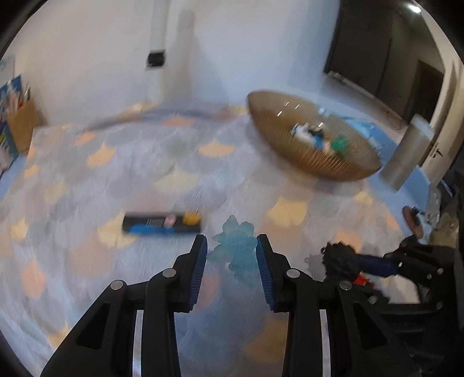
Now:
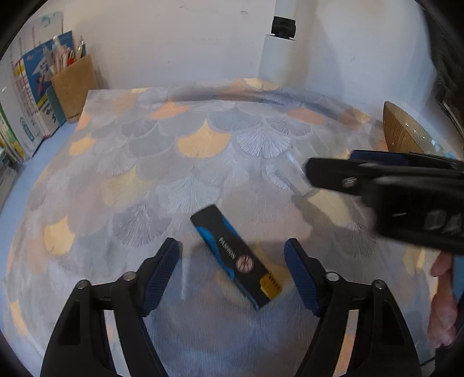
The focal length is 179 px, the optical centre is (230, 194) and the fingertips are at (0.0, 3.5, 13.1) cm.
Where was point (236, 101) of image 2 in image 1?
[127, 123]
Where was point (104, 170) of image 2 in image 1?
[45, 184]
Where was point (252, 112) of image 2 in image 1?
[134, 130]
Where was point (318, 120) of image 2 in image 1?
[186, 123]
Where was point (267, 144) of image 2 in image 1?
[137, 150]
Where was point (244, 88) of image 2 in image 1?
[130, 113]
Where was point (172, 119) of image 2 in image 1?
[86, 144]
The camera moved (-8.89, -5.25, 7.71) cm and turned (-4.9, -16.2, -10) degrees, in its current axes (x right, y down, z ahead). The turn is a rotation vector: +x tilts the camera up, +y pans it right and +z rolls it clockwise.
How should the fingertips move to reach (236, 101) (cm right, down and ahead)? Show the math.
Match in image 1: (127, 123)
Lens distortion: too large to triangulate
Depth by eye ≈ 21.2 cm
Right of the camera ≈ 0.9 cm
Down from the camera ≈ -12.1 cm
From the fingertips = (right, down, depth) − fingertips = (0.9, -12.1, 21.2) − (0.0, 3.5, 13.1) = (0.9, -15.6, 8.1) cm
Would closing now pinch that exact spot? no
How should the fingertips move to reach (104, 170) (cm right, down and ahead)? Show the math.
Match in image 1: (45, 184)
Lens distortion: too large to triangulate
Depth by eye ≈ 16.1 cm
Right of the camera ≈ -13.9 cm
Down from the camera ≈ -2.7 cm
From the fingertips = (right, down, depth) − fingertips = (-13.9, -2.7, 16.1) − (0.0, 3.5, 13.1) = (-13.9, -6.2, 3.0) cm
Would closing now pinch that exact spot? no
